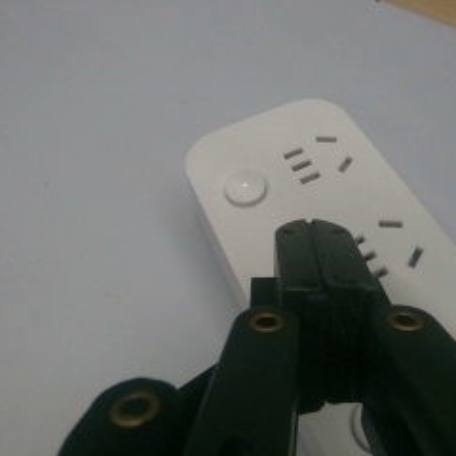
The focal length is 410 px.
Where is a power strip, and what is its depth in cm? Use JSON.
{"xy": [289, 166], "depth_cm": 15.2}
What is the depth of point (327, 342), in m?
0.08
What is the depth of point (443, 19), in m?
0.27
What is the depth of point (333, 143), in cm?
15.7
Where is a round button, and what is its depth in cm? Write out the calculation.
Position in the image: (246, 185)
Opposite edges: (225, 188), (266, 188)
Apparent size = 266 - 225 = 41 px
Actual size ~ 1.5 cm
Depth = focal length * actual size / apparent size = 410 * 1.5 / 41 = 15.0 cm
